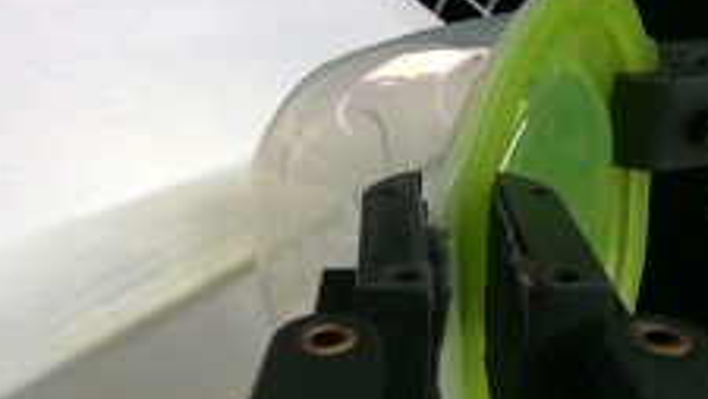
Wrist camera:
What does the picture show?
A black gripper has its jaws around the rim of a clear plastic container with a lime-green lid, next to a white surface.
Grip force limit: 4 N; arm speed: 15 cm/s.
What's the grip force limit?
4 N
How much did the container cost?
Can't tell from the photo.
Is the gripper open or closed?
The gripper is partly open, with its jaws on either side of a green rim.
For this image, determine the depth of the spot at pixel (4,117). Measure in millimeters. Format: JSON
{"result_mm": 205}
